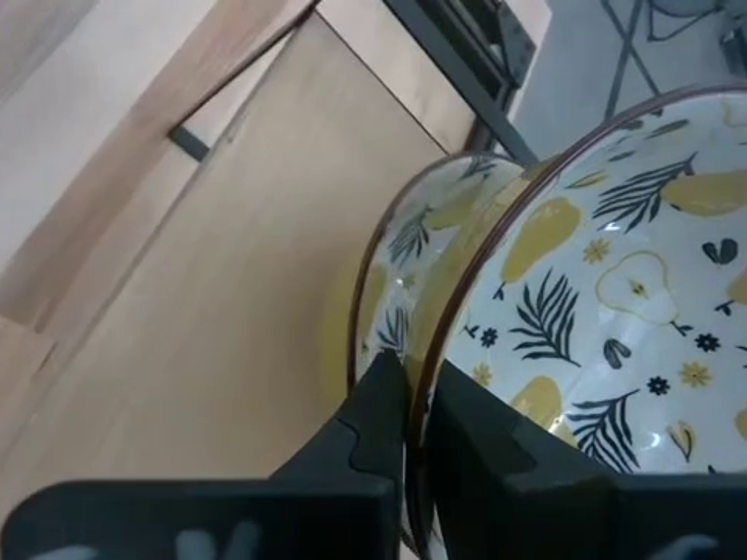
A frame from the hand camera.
Prompt: In the tool frame, what's the up/down move from the current aim to the patterned bowl at (627, 282), in centimetres?
Response: 0.4 up

Prompt: Is the patterned bowl at (627, 282) positioned to the left or right of the gripper in this frame?
Response: right

Prompt: So how far away from us is the patterned bowl at (627, 282) in this picture, in centimetres?
Response: 14.7

